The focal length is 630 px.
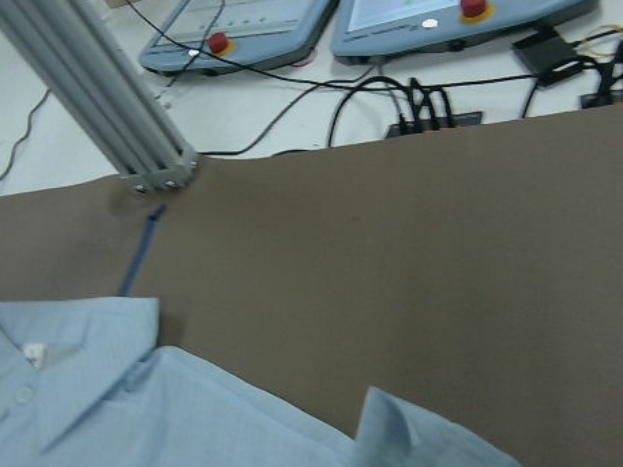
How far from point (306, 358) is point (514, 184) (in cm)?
17.7

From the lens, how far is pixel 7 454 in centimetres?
42.9

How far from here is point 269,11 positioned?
2.825 feet

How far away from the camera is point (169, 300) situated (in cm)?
46.8

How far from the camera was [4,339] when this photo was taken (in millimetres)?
509

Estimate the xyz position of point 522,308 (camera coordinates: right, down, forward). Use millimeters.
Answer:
(118, 42, 358)

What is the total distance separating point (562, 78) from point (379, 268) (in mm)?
319

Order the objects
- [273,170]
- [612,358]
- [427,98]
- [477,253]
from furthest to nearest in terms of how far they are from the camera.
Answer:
[427,98] → [273,170] → [477,253] → [612,358]

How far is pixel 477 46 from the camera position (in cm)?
68.3

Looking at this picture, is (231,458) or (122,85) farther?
(122,85)

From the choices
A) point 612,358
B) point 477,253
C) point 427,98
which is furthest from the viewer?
point 427,98

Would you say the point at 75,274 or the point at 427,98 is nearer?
the point at 75,274

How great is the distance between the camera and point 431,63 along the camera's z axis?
69.6cm

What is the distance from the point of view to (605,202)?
0.382 m

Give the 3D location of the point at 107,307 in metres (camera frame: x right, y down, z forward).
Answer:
(-0.159, 0.057, 0.488)

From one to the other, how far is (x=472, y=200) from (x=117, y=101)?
271mm

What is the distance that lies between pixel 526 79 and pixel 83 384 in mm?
487

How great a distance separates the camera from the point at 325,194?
0.478 meters

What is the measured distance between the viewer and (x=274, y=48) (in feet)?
2.601

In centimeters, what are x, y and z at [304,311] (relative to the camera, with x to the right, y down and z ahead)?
(-0.5, 5.1, 41.4)

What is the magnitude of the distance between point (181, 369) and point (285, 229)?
0.125m

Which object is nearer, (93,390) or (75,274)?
(93,390)

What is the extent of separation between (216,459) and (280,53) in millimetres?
549
